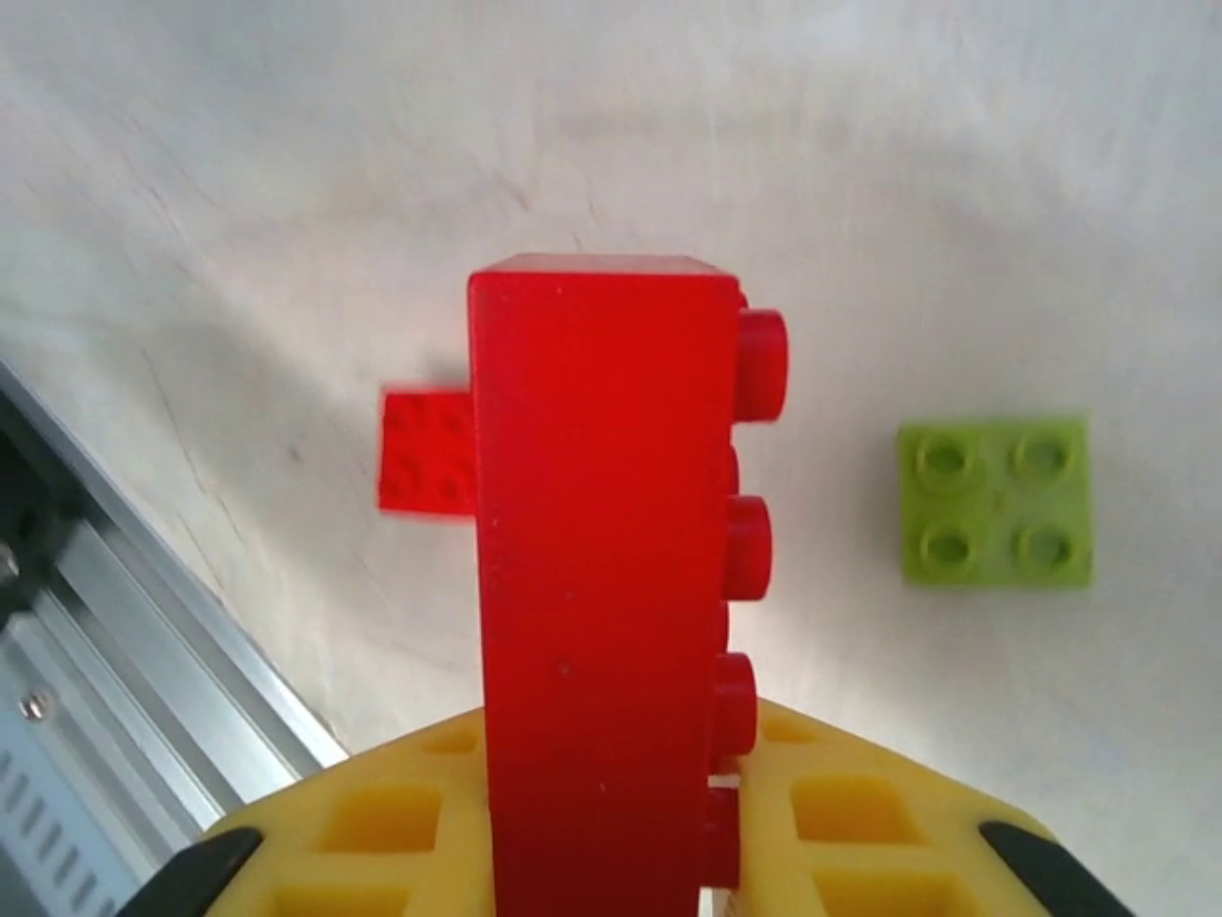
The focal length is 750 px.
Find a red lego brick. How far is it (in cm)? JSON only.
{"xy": [602, 574], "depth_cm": 5.6}
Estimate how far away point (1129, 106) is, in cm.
14.6
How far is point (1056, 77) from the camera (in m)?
0.151
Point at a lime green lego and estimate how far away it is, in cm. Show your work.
Location: (997, 501)
Endpoints: (993, 418), (1000, 588)
Size in the image = √((1000 - 993)² + (588 - 418)²) = 170 px
True size ≈ 3.1 cm
Depth = focal length · true size / size in the image = 750 · 3.1 / 170 = 13.7 cm
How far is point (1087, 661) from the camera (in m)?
0.147
